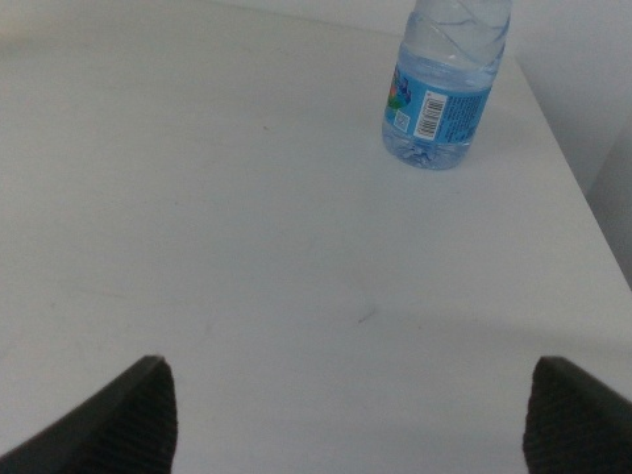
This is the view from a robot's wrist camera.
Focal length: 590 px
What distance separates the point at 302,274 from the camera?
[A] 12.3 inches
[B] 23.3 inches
[A] 12.3 inches
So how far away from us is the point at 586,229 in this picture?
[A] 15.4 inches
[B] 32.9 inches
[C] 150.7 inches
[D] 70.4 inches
[A] 15.4 inches
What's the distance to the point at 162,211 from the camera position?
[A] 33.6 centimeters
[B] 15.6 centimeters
[A] 33.6 centimeters
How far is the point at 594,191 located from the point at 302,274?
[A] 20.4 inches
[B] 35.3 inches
[A] 20.4 inches
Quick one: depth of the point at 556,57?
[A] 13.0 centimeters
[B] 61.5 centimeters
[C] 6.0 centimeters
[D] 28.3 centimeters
[B] 61.5 centimeters
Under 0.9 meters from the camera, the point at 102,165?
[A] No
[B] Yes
[B] Yes
